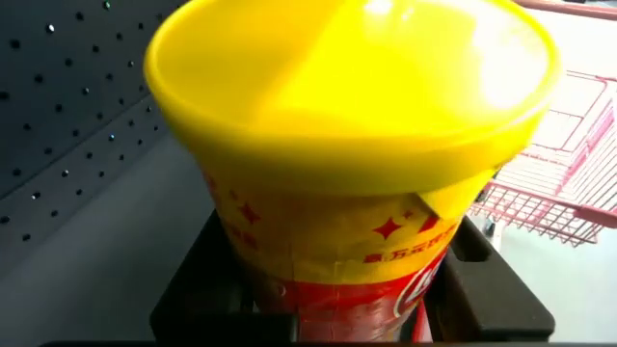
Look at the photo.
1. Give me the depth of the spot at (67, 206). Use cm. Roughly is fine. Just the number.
27
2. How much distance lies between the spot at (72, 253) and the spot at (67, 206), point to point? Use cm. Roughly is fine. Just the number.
4
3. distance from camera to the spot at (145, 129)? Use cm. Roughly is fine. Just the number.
33
